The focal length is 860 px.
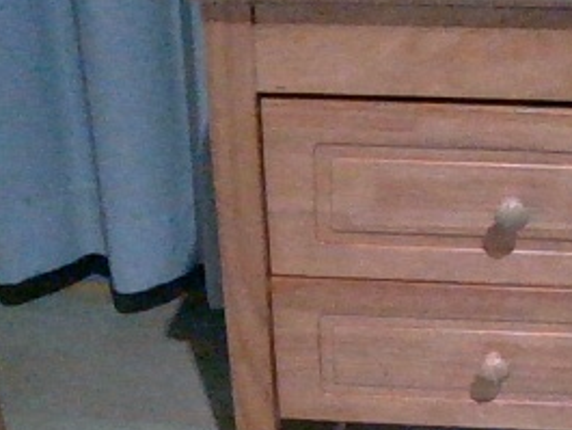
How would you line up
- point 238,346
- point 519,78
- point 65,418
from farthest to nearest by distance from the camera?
point 65,418 > point 238,346 > point 519,78

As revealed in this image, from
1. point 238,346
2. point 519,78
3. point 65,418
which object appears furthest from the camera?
point 65,418

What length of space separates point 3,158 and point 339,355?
528mm

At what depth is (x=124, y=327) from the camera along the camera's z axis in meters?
1.118

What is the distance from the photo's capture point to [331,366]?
70.1 cm

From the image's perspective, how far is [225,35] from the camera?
0.587 m

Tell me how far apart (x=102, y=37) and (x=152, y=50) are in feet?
0.170

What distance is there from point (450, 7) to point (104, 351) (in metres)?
0.679

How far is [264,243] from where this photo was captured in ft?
2.129

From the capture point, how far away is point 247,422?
28.85 inches

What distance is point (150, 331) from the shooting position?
111.0cm

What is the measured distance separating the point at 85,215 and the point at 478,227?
0.623m

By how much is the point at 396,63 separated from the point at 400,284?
174 mm

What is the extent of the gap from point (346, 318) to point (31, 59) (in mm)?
529

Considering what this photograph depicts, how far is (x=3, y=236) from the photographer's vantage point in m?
1.067

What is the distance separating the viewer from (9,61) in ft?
3.274

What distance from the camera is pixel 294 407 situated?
0.726m

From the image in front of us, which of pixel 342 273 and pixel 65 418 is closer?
pixel 342 273

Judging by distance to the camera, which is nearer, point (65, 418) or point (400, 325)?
point (400, 325)

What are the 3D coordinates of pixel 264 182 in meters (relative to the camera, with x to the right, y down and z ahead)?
(-0.014, -0.022, 0.641)

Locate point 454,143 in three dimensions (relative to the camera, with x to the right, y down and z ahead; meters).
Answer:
(0.118, -0.049, 0.606)

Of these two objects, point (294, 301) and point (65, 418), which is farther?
point (65, 418)

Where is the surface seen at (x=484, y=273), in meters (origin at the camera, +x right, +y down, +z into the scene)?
(0.150, 0.044, 0.642)
